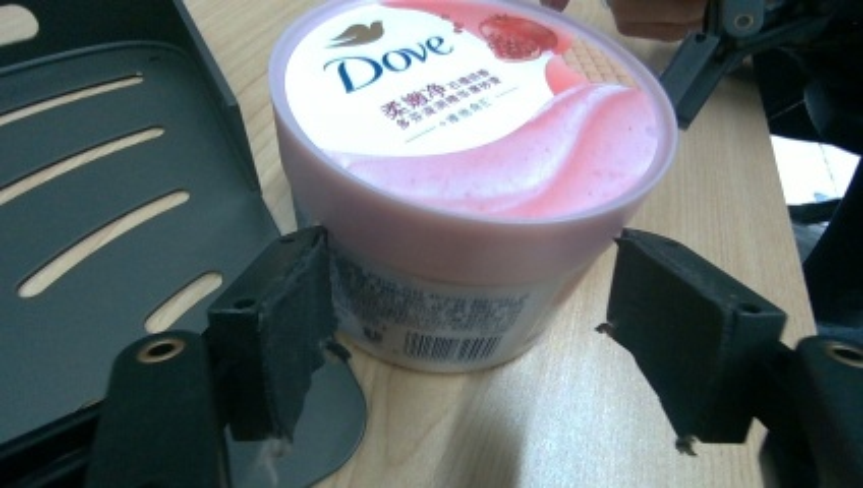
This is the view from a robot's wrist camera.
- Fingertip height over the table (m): 0.034
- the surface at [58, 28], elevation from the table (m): 0.015
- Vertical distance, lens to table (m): 0.126
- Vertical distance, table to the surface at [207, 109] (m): 0.000
